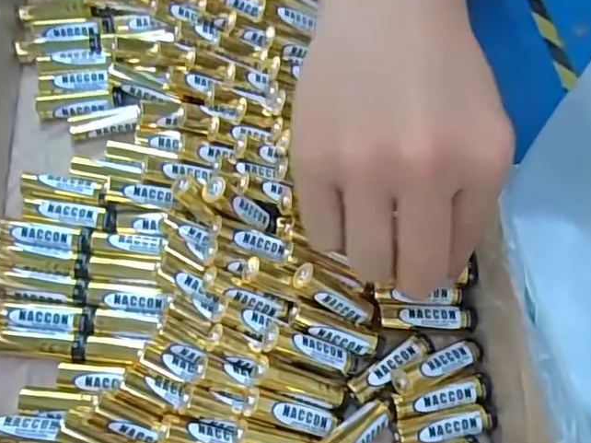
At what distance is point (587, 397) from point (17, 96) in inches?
14.73

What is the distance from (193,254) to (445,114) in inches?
5.40

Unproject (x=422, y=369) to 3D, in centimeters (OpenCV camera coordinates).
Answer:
(6.0, 7.1, 28.0)

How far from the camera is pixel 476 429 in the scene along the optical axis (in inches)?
10.96

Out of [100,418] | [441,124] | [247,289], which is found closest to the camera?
[441,124]

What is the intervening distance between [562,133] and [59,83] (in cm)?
29.3

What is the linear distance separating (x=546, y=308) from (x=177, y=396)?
0.23m

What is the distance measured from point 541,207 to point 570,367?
0.316ft

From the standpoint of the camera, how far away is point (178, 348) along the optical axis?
26.9 centimetres

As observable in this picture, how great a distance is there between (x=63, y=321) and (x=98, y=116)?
12.4 cm

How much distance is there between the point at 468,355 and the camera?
290 millimetres

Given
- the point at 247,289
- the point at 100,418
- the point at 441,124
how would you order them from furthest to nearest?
the point at 247,289 > the point at 100,418 > the point at 441,124

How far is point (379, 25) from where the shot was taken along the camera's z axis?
237 mm

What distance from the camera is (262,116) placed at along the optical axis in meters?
0.33

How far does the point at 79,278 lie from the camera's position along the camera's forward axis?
0.29 meters

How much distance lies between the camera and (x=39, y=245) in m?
0.30

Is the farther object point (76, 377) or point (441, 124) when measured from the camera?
point (76, 377)

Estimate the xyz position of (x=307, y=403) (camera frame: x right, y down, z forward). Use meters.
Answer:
(0.005, 0.085, 0.269)

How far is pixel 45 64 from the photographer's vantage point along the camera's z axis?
0.35 metres

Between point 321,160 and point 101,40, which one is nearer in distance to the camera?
point 321,160

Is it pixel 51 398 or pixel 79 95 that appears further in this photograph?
pixel 79 95

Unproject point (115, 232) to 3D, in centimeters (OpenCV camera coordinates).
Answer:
(-9.6, 0.6, 31.0)

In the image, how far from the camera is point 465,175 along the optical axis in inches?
8.91
